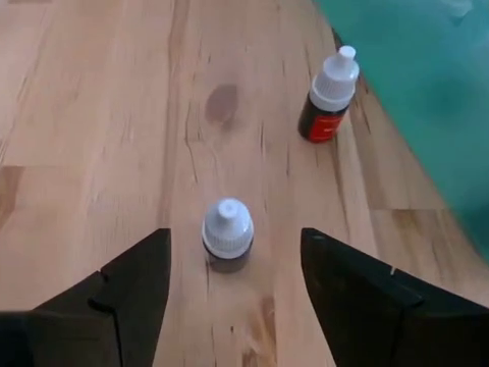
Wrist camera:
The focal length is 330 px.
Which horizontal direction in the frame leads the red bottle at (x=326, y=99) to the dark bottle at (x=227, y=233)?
left
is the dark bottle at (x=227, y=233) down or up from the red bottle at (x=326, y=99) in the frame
down
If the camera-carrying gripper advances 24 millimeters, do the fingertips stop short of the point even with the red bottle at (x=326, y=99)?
yes
